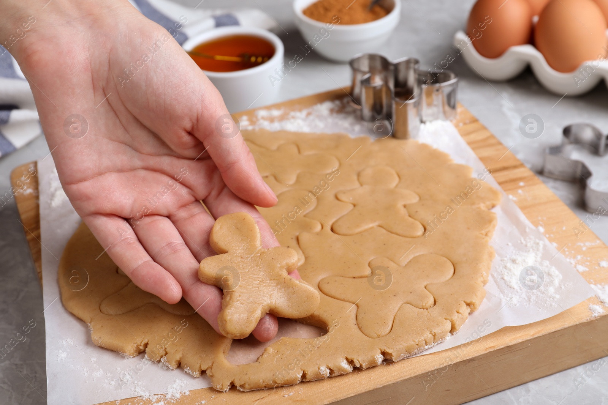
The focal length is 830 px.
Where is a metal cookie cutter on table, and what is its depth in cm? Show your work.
Pixel: (400, 95)
Edge pixels: (352, 86), (455, 104)
Apparent span = √((455 − 352)² + (104 − 86)²) = 105 px
Real span ≈ 7.4 cm
Depth = focal length × real span ÷ apparent span = 830 × 7.4 ÷ 105 = 58.5 cm
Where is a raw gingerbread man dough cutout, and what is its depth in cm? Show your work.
Pixel: (389, 289)
Edge pixels: (323, 293), (453, 269)
Apparent span = √((453 − 323)² + (293 − 269)²) = 132 px
Real span ≈ 7.6 cm
Depth = focal length × real span ÷ apparent span = 830 × 7.6 ÷ 132 = 47.8 cm
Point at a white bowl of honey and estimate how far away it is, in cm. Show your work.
Pixel: (239, 63)
Edge pixels: (196, 36), (278, 89)
Apparent span = √((278 − 196)² + (89 − 36)²) = 98 px
Real span ≈ 7.5 cm
Depth = focal length × real span ÷ apparent span = 830 × 7.5 ÷ 98 = 63.5 cm
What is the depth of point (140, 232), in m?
0.488
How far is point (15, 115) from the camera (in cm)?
62.2
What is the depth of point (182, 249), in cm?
47.9
